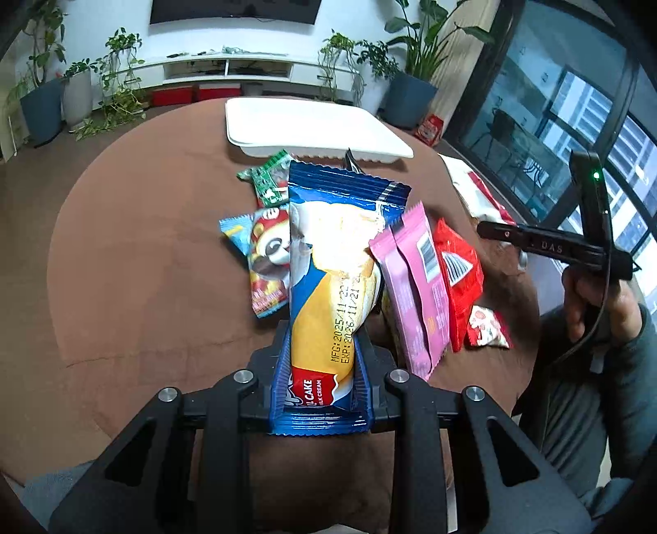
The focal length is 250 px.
Prompt: Find the depth of the point at column 360, row 75. No need to be exact. Write numbers in words.
Response: One hundred forty-five centimetres.

Prompt: Find the depth of the point at column 132, row 189. No need to be exact. Write numbers in words.
Response: Seventeen centimetres.

Prompt: Find the depth of the point at column 116, row 217. No need to be exact. Write numbers in words.
Response: Fifteen centimetres.

Prompt: Find the depth of the point at column 250, row 130. No need to be exact. Write numbers in words.
Response: Twenty-five centimetres.

Prompt: Find the depth of the point at column 482, row 206. No need to be exact. Write numbers in words.
Response: Twenty-one centimetres.

